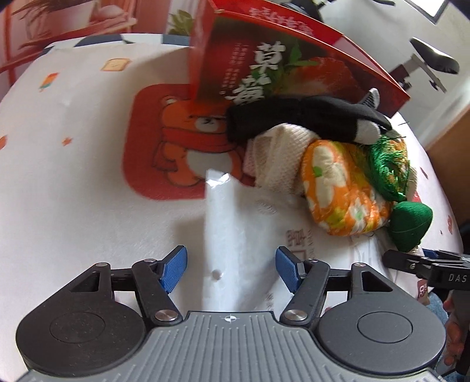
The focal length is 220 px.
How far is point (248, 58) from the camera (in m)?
0.18
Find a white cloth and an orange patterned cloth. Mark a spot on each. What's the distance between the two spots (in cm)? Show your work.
White cloth: pixel (273, 157), depth ≈ 18.1 cm
Orange patterned cloth: pixel (345, 204), depth ≈ 15.5 cm
Gap in the image plane ≈ 6.7 cm
Depth gap = 18.1 − 15.5 = 2.6 cm
Total distance = √(gap in the image plane² + depth gap²) = √(6.7² + 2.6²) = 7.2 cm
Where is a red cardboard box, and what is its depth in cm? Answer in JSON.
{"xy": [253, 49], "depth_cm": 17.5}
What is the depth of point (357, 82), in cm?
21.2
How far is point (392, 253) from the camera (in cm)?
18.1
